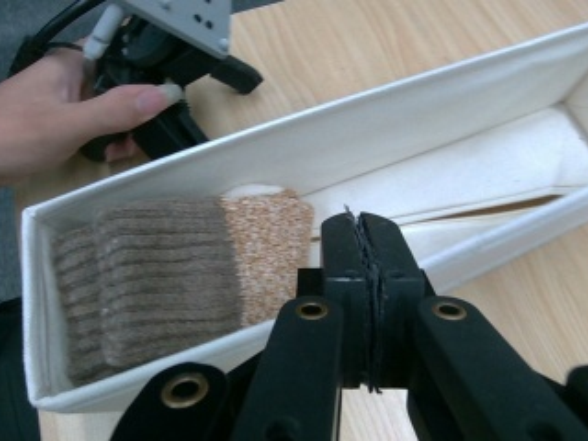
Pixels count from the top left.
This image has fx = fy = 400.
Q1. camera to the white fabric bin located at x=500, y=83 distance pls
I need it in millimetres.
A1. 264 mm

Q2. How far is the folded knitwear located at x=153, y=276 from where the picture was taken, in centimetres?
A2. 20 cm

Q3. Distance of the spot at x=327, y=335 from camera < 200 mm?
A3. yep

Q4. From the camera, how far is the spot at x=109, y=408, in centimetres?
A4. 20 cm

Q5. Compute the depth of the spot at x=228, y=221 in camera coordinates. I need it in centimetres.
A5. 23 cm

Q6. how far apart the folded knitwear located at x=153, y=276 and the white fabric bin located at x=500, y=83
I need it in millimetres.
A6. 252 mm

